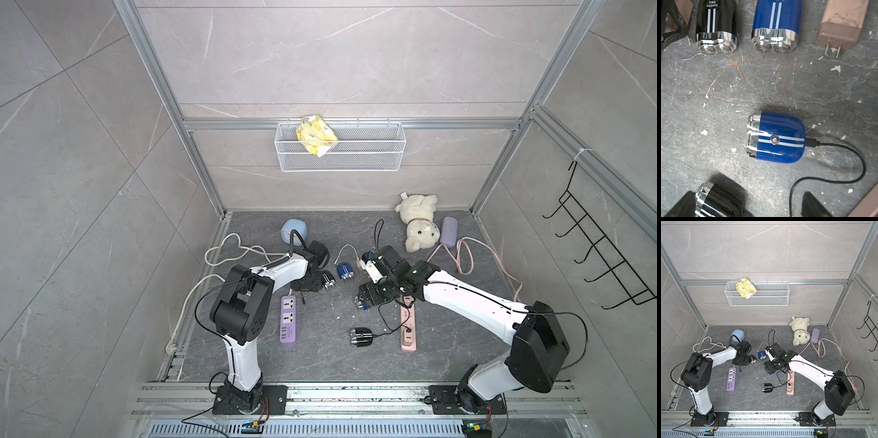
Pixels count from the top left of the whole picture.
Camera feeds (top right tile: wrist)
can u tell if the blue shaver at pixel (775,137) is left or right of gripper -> Right!
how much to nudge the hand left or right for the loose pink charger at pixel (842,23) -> Just about 3.8 in to the right.
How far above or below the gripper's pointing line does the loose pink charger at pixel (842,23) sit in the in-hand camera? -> Nudge it 3.8 in up.
